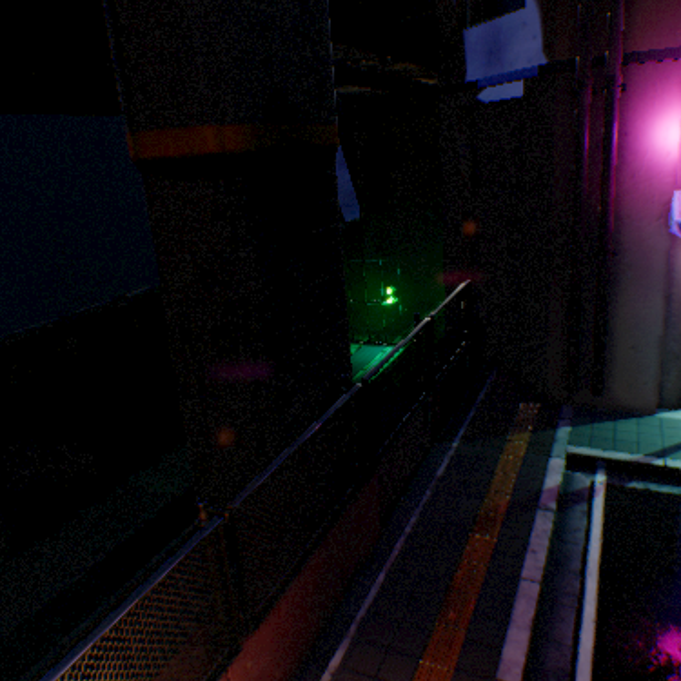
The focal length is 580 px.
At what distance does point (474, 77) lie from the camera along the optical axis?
10.8 m

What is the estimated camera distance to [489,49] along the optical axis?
1026 centimetres

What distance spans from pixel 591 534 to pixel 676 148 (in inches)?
228

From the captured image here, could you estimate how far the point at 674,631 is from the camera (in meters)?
5.95

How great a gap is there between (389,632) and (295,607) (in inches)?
46.1

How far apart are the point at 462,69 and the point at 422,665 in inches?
404

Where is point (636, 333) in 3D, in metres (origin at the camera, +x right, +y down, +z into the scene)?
(4.98, -0.14, 9.54)

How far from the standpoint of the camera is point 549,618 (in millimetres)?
6240

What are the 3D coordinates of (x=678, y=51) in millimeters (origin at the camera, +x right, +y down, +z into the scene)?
(4901, -4191, 8039)

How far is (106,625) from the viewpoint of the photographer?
3.41 meters

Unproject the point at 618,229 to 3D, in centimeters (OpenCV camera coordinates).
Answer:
(451, -181, 915)

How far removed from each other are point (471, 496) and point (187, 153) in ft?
19.0

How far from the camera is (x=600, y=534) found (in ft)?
24.4

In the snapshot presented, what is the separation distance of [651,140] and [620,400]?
4353mm

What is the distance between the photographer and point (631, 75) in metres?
8.38

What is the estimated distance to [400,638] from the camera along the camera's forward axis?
19.5 ft

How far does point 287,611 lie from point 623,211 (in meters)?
7.66

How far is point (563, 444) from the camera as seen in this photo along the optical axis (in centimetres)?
920
